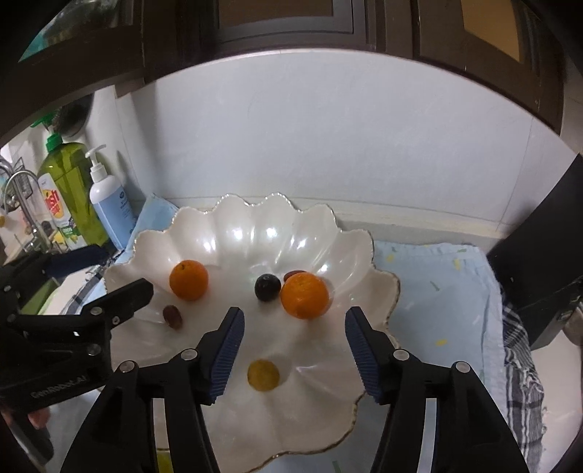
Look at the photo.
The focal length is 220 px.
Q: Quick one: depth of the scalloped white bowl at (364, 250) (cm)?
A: 20.3 centimetres.
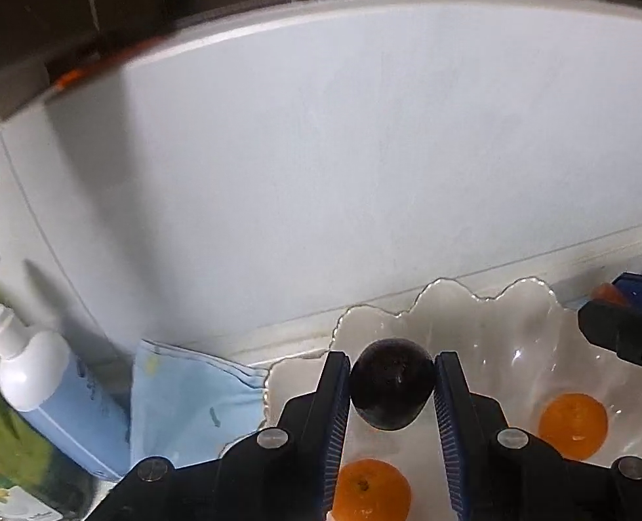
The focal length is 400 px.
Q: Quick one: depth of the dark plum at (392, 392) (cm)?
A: 10.7 centimetres.
